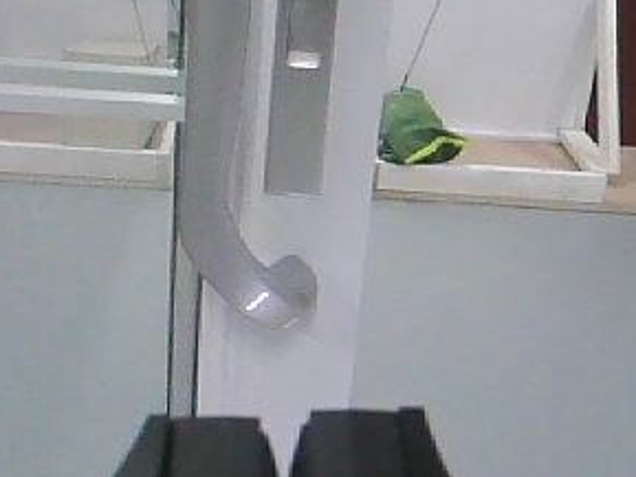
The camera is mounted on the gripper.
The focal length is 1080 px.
The estimated depth of the spot at pixel (56, 205) from the camera is 20.6 inches.
Checking the spot at pixel (590, 249) against the spot at pixel (439, 308), the one with less depth is the spot at pixel (439, 308).
From the viewpoint of this photo, the spot at pixel (502, 385) is 79.3 inches away.
The camera is separated from the spot at pixel (14, 95) by 19.4 inches.
The estimated depth of the spot at pixel (190, 102) from the camera is 17.3 inches.
The distance of the spot at pixel (190, 102) from the spot at pixel (502, 385) is about 65.2 inches.
